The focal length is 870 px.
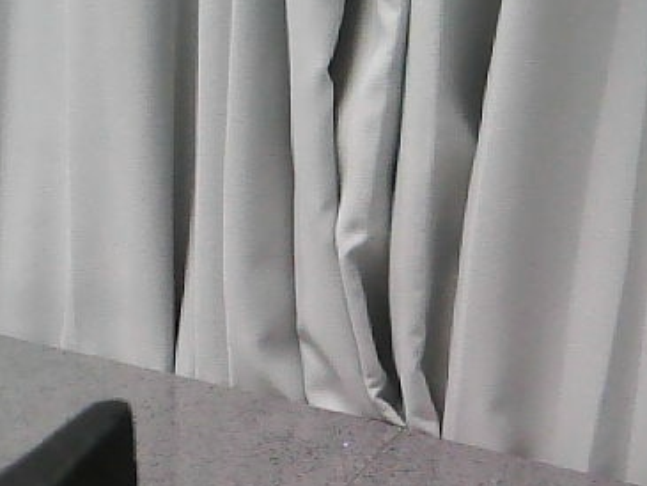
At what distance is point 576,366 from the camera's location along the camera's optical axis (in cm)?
59.6

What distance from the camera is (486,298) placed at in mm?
588

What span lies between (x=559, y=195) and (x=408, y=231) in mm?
106

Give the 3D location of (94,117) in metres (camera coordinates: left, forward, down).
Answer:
(0.178, 0.706, -0.099)

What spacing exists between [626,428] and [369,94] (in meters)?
0.294

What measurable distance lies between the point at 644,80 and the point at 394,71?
16.8 centimetres

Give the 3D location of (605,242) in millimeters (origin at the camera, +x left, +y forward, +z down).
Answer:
(-193, 580, 0)

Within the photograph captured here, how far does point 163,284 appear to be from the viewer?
722mm

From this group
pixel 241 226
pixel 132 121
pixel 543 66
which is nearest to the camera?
pixel 543 66

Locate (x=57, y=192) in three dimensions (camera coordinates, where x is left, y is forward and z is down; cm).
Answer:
(22.3, 76.6, -4.3)

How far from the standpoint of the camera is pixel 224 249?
665 millimetres

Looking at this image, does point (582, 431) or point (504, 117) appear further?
point (582, 431)

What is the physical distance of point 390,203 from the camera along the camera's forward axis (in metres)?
0.604

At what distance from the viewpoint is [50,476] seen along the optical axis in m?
0.095

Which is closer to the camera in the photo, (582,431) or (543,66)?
(543,66)

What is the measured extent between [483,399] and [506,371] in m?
0.026

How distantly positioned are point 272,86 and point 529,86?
0.189 metres

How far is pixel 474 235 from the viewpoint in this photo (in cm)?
58.3

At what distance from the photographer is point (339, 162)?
1.998 feet

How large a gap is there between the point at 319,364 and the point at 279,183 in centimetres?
14.1

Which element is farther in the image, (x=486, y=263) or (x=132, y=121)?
(x=132, y=121)

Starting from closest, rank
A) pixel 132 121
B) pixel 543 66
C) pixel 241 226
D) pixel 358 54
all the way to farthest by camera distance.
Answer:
pixel 543 66, pixel 358 54, pixel 241 226, pixel 132 121

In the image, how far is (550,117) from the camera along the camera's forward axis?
0.565 metres
